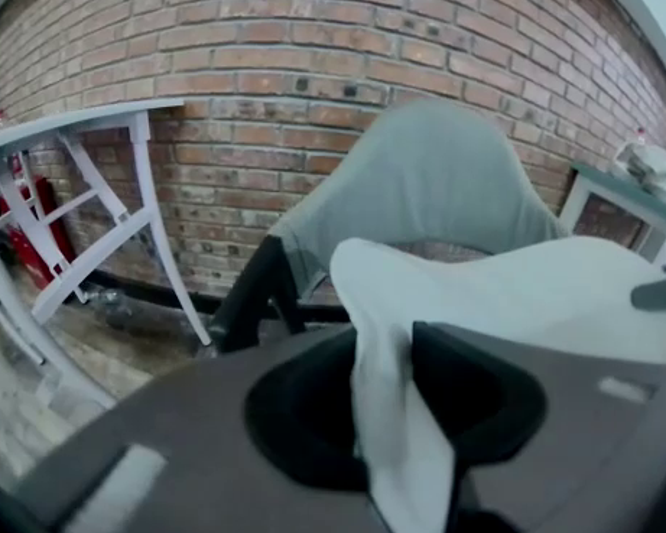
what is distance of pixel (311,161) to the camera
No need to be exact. From where the picture was taken, pixel (311,161) is about 49cm away.
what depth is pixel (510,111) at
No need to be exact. The range from the camera to pixel (510,111) is 35cm.
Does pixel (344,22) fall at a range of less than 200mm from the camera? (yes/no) no
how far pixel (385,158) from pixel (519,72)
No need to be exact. The vector from pixel (385,158) to pixel (519,72) has a length of 50cm.
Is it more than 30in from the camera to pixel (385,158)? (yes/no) no
